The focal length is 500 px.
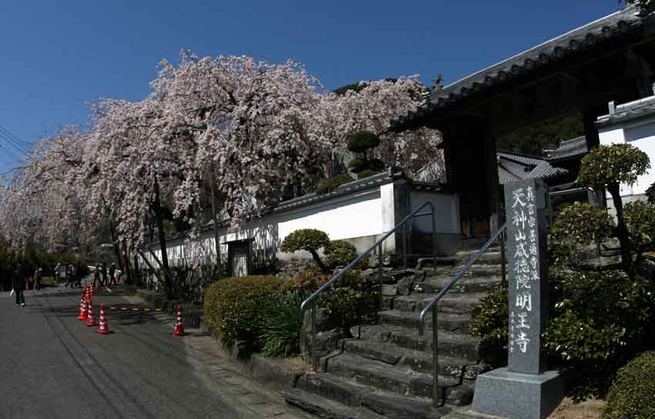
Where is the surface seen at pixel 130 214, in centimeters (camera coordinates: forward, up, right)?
(1606, -15, -627)

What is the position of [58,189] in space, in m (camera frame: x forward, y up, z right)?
(19.56, 0.78, -10.45)

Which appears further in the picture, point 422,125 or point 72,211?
point 72,211

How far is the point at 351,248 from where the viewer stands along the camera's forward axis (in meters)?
10.9

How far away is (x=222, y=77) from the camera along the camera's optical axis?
15555 millimetres

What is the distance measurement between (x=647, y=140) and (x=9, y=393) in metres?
9.67

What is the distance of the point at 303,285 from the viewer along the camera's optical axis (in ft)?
29.6

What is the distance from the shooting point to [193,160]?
15445mm

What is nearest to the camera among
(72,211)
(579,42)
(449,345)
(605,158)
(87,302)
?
(605,158)

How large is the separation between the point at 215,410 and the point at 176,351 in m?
4.35

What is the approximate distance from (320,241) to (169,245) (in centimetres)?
1640

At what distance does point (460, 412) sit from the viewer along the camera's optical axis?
203 inches

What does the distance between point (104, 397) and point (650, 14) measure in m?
9.67

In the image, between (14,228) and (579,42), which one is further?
(14,228)

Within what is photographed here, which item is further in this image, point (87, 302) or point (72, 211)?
point (72, 211)

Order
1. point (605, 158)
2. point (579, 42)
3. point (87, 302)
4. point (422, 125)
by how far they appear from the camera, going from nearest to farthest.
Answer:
point (605, 158)
point (579, 42)
point (422, 125)
point (87, 302)

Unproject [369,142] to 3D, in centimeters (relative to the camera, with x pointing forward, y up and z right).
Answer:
(1333, 177, 111)

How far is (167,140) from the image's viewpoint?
15.3m

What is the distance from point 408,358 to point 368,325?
1670 mm

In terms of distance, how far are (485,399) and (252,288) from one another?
535 centimetres

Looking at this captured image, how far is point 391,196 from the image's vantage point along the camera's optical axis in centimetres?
1033

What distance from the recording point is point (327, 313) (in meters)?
8.07

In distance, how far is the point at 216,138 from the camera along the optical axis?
1445cm
